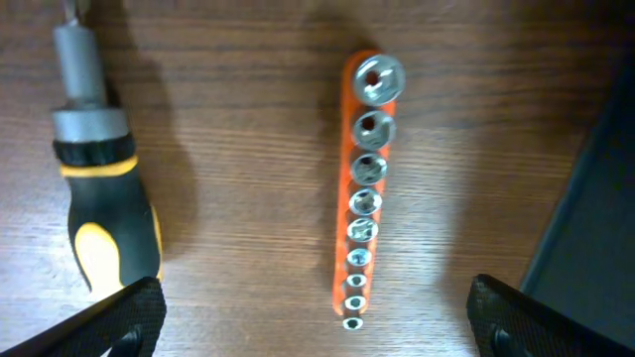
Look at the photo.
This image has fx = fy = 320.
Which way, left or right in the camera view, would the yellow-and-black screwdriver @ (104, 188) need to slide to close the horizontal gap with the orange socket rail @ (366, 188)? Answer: Right.
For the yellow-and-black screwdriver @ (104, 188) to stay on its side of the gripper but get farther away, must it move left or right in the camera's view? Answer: Left.
